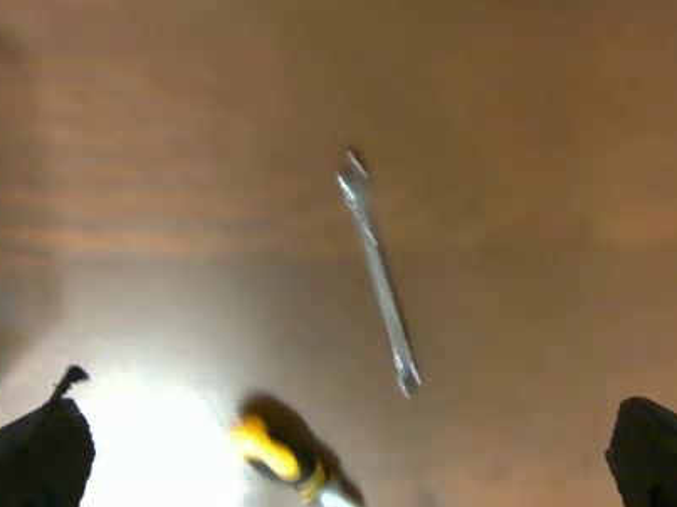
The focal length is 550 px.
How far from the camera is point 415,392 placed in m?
0.40

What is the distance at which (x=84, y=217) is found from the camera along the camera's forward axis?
1.174 feet

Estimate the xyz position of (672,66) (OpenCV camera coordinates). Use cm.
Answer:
(24.1, -13.5, 38.4)

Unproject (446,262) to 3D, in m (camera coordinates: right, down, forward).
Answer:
(0.076, 0.006, 0.386)

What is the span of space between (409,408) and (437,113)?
0.694 ft

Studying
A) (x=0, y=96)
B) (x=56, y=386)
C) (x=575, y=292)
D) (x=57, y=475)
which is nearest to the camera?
(x=57, y=475)

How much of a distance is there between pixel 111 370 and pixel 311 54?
0.25 metres

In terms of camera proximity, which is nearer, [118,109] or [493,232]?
[118,109]

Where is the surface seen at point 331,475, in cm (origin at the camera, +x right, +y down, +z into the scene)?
(-0.5, 16.1, 39.7)

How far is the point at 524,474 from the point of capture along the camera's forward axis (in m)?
0.41

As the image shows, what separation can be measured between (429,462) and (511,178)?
216 millimetres

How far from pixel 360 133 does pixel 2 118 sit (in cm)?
23.0

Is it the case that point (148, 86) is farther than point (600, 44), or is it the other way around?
point (600, 44)

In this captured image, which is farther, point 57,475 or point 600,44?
point 600,44

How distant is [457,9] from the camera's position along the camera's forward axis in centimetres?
36.4

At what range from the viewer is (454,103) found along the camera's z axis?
0.37 m

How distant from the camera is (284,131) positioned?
36.4 centimetres

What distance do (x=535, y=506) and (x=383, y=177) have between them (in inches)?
10.93

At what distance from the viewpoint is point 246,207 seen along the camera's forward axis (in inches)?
14.46

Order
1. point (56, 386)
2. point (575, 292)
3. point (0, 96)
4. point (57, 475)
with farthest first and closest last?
point (575, 292) > point (56, 386) > point (0, 96) > point (57, 475)

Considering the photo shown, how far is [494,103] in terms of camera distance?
37.5 cm

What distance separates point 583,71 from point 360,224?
192 mm

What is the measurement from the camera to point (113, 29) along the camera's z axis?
1.130 ft
